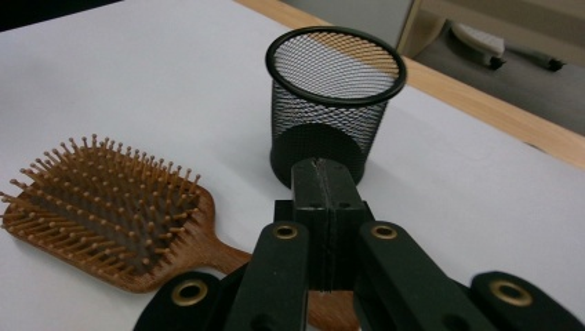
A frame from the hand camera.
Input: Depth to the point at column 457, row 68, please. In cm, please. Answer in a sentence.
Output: It's about 155.4 centimetres away.
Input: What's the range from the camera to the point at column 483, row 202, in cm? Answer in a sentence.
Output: The depth is 25.0 centimetres.
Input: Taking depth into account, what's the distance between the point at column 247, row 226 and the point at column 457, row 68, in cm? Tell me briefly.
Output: Estimated: 170.4 centimetres.
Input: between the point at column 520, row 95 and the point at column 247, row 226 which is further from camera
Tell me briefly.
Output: Farther: the point at column 520, row 95
